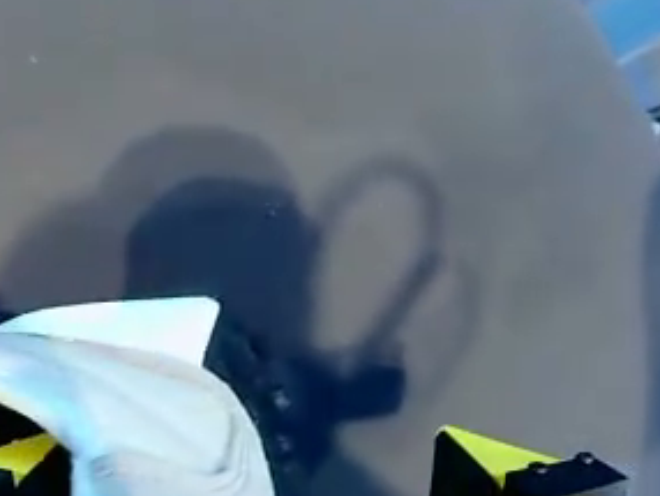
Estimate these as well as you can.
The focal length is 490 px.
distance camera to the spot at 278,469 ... 16.6 cm.
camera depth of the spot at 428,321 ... 18.3 cm.
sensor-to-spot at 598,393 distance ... 20.2 cm.
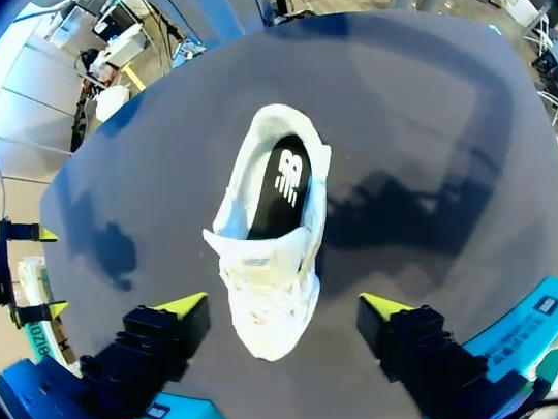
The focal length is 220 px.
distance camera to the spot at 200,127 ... 31.2 cm.
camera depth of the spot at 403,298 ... 24.5 cm.
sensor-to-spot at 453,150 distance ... 24.0 cm.
